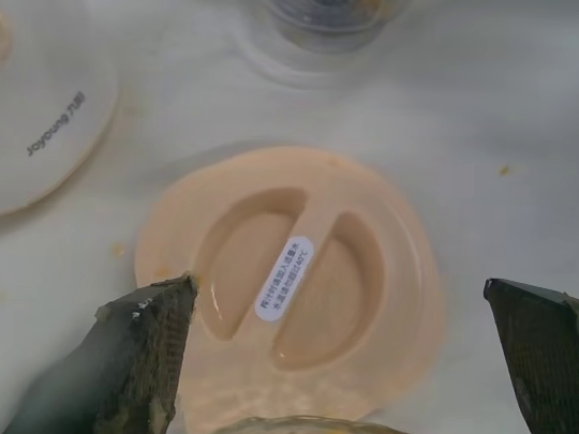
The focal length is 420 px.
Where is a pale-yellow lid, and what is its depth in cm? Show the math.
Location: (292, 282)
Opposite edges: (247, 154), (335, 417)
Size in pixels = √((335 - 247)² + (417 - 154)²) = 277 px
True size ≈ 12.8 cm
Distance from the camera = focal length · true size / size in pixels = 420 · 12.8 / 277 = 19.4 cm
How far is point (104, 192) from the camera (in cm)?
21.0
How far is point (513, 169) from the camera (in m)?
0.22
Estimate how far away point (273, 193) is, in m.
0.20
